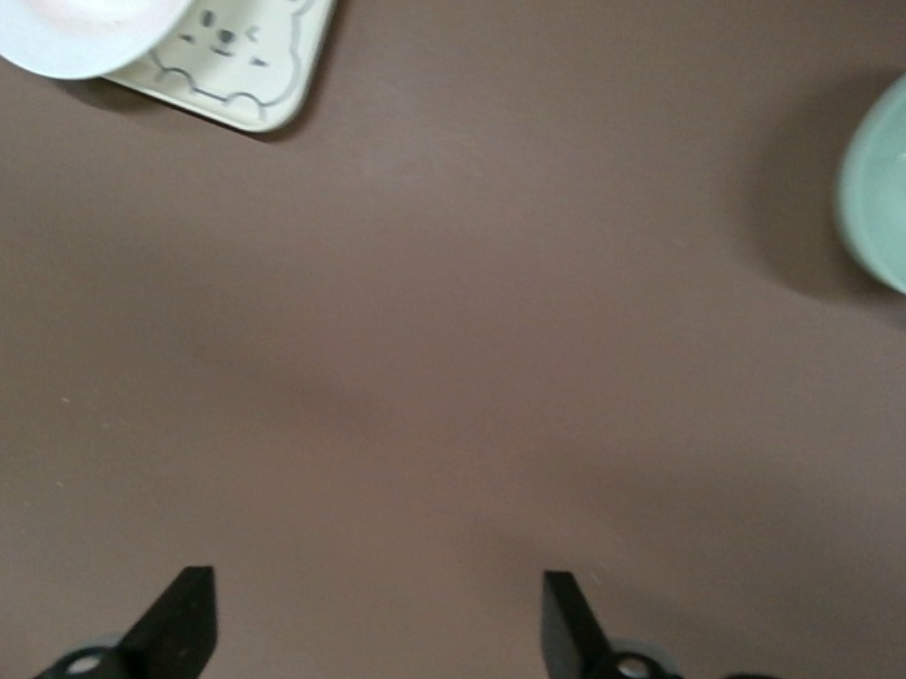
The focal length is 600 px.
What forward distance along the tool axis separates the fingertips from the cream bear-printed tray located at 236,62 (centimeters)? 26.2
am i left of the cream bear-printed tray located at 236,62 Nope
